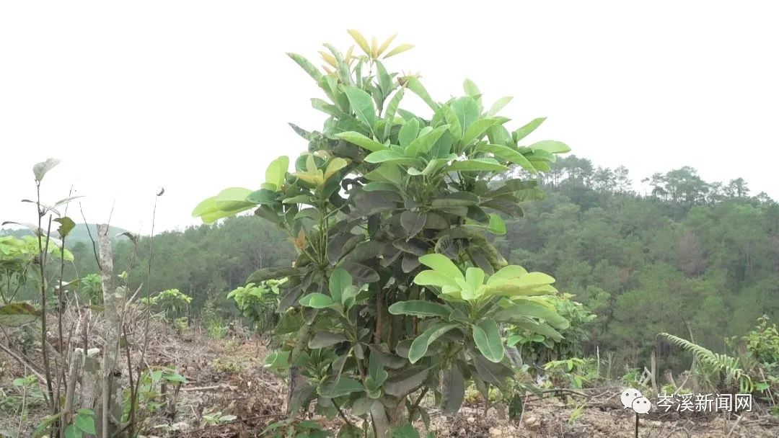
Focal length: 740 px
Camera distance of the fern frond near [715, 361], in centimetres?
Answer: 371.5 centimetres
